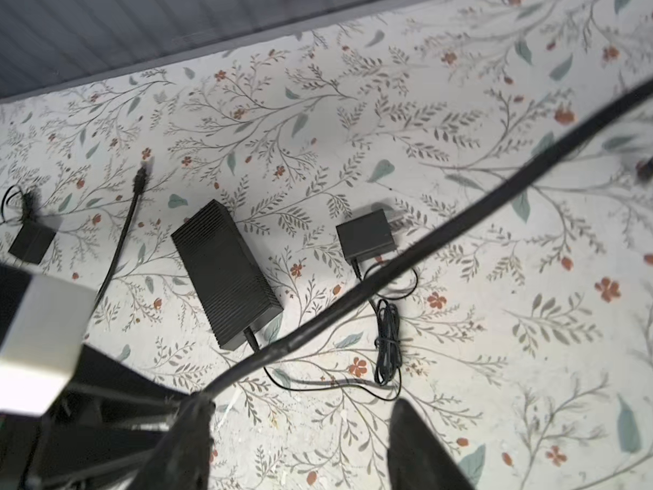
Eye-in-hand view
How far the fingers are from the power adapter?
about 11.5 inches
